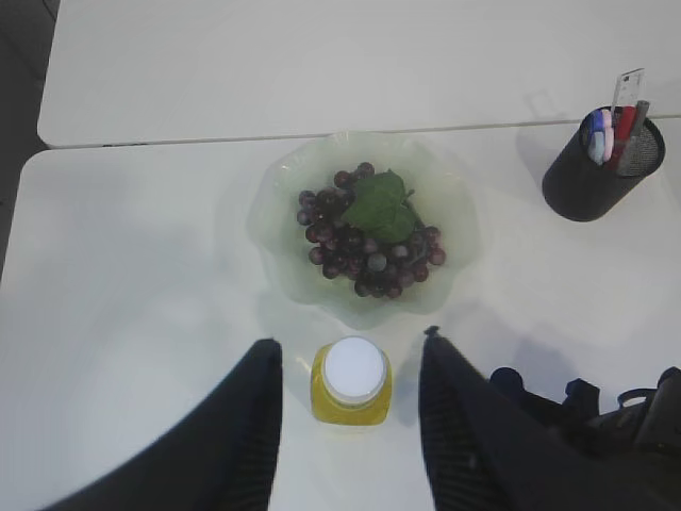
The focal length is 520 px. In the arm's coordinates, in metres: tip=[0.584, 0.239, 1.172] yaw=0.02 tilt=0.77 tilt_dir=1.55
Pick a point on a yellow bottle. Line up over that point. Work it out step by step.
Yellow bottle: pixel (351, 391)
Going straight down, the gripper lands at: (328, 443)
Offset right in the picture ≈ 0.010 m
Offset up in the picture ≈ 0.023 m
Picture right, in the arm's axes = (cos(yaw), sin(yaw)) = (cos(0.02), sin(0.02)) = (1.000, 0.020)
Picture up, in the arm's axes = (-sin(yaw), cos(yaw)) = (-0.020, 1.000)
Move = offset right × picture right + offset up × picture up = 0.010 × (1.000, 0.020) + 0.023 × (-0.020, 1.000) = (0.010, 0.023) m
Target = tip + move = (0.584, 0.239) + (0.010, 0.023) = (0.594, 0.262) m
Distance to move = √(0.010² + 0.023²) = 0.025 m
Already lined up (within 0.02 m)? 0.025 ≥ 0.02, so no
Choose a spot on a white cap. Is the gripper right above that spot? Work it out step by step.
White cap: pixel (355, 367)
Going straight down, the gripper lands at: (328, 443)
Offset right in the picture ≈ 0.014 m
Offset up in the picture ≈ 0.037 m
Picture right, in the arm's axes = (cos(yaw), sin(yaw)) = (cos(0.02), sin(0.02)) = (1.000, 0.020)
Picture up, in the arm's axes = (-sin(yaw), cos(yaw)) = (-0.020, 1.000)
Move = offset right × picture right + offset up × picture up = 0.014 × (1.000, 0.020) + 0.037 × (-0.020, 1.000) = (0.013, 0.037) m
Target = tip + move = (0.584, 0.239) + (0.013, 0.037) = (0.597, 0.276) m
Distance to move = √(0.013² + 0.037²) = 0.039 m
Lined up (within 0.02 m)? 0.039 ≥ 0.02, so no
